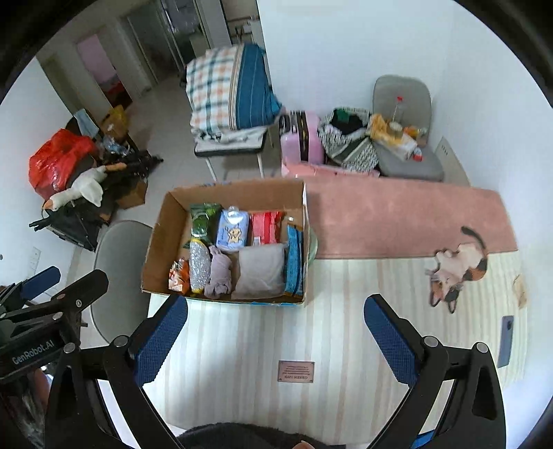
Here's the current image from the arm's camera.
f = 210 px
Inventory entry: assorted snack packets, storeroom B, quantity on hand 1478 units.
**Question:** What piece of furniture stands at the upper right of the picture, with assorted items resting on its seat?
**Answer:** A grey chair

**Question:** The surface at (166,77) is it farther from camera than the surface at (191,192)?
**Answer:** yes

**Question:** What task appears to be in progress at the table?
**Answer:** Assorted packaged goods and soft items appear to be being packed into or unpacked from an open container.

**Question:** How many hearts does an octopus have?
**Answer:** An octopus has three hearts.

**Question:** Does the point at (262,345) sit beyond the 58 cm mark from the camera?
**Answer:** no

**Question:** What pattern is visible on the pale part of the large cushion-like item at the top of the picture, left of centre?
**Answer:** It has a checked pattern of crossing coloured lines on a pale background.

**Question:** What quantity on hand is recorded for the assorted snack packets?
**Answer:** 1478 units

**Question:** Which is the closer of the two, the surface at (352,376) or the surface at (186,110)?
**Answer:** surface at (352,376)

